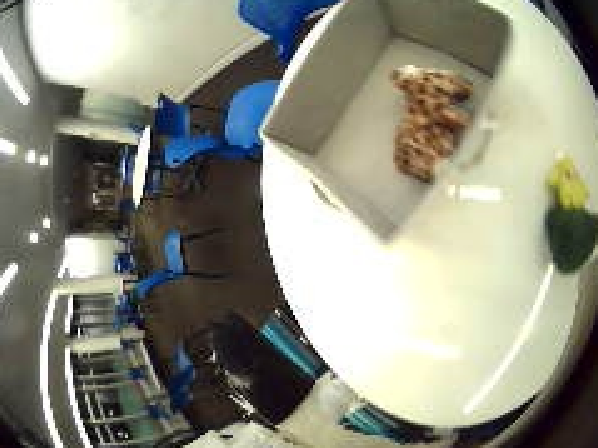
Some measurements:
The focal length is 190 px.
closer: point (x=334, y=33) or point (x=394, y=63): point (x=334, y=33)
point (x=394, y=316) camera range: 30.2 centimetres
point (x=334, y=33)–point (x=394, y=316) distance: 46.5 centimetres
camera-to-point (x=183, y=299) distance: 254.2 centimetres
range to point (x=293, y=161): 21.8 centimetres
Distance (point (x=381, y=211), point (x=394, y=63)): 28.6 centimetres
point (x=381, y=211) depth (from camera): 30.6 centimetres
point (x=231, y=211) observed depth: 184.8 centimetres
